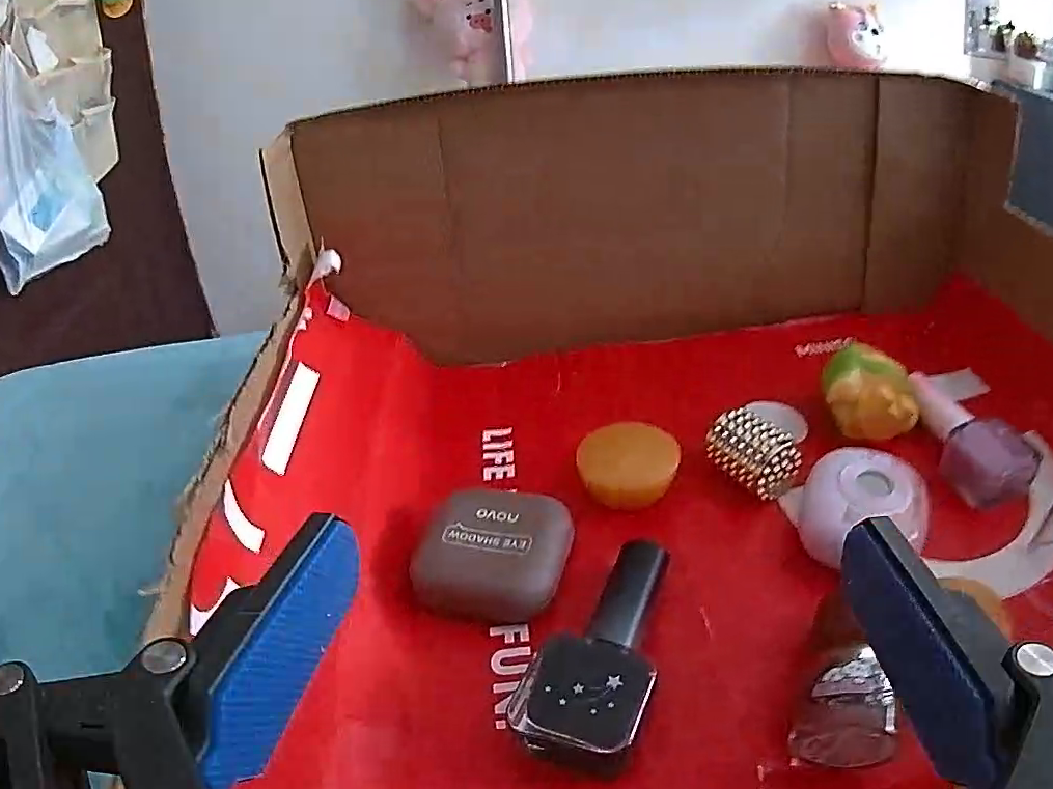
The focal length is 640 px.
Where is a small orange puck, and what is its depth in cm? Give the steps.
Pixel: (629, 465)
Edge pixels: (576, 465), (679, 465)
Apparent size = 679 - 576 = 103 px
Real size ≈ 3.7 cm
Depth = focal length × real size / apparent size = 640 × 3.7 / 103 = 23.0 cm
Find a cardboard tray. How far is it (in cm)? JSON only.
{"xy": [655, 224], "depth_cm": 29.9}
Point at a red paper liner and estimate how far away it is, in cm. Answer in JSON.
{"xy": [395, 773], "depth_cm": 14.0}
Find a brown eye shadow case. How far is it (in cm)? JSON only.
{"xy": [491, 553], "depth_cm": 19.2}
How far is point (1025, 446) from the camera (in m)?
0.213
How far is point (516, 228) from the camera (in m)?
0.290
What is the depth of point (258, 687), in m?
0.070
